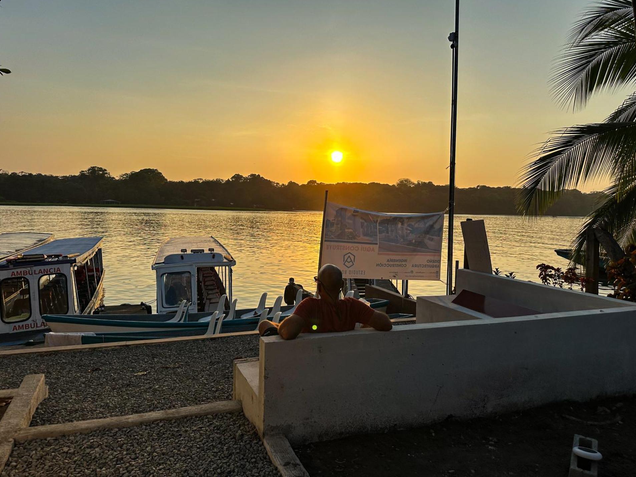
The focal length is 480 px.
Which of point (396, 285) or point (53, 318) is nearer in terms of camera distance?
point (53, 318)

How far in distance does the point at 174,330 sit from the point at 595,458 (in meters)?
8.28

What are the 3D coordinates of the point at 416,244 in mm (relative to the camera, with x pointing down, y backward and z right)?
(160, -12475, 2532)

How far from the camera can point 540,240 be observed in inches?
2885

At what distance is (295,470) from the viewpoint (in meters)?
3.48

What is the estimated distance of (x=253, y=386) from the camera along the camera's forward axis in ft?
14.1

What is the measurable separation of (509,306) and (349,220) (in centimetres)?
580

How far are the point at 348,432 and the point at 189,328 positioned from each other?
6.60 meters

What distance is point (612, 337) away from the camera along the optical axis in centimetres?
496

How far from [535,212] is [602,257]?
175 cm

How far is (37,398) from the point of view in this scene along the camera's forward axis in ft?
16.8

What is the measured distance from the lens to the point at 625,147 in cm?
914

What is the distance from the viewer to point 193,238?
18.2 meters

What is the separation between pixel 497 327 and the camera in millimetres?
4472

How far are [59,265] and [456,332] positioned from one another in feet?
36.2

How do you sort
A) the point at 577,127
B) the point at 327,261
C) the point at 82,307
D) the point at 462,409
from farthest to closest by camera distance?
the point at 82,307
the point at 327,261
the point at 577,127
the point at 462,409

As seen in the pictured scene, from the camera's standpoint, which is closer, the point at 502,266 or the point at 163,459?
the point at 163,459

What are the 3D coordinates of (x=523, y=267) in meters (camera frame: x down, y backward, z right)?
(2.52, -42.55, 18.11)

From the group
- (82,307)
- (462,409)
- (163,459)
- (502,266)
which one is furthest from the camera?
(502,266)

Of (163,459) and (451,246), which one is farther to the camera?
(451,246)

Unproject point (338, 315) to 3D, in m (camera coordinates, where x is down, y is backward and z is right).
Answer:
(0.67, -4.18, 0.18)

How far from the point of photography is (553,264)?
4392cm

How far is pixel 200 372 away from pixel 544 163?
791cm
